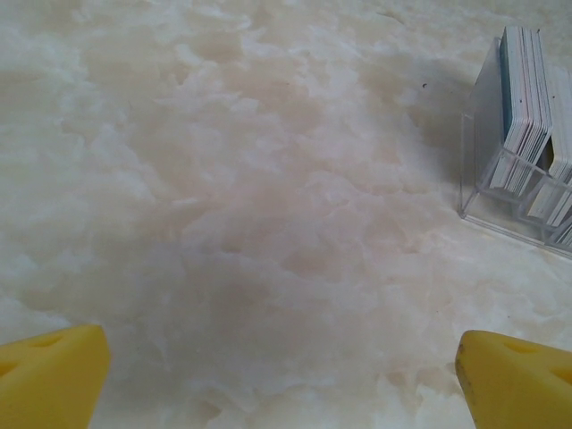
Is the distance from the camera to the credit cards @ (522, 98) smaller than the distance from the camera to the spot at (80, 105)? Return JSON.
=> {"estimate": true}
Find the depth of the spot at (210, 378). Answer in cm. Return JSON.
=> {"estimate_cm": 16.3}
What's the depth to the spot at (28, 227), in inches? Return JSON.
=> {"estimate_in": 7.0}
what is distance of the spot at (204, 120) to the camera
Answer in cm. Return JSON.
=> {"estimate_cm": 23.1}
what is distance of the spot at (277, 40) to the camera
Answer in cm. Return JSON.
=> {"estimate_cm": 28.1}
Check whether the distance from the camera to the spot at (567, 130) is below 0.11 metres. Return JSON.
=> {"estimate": false}
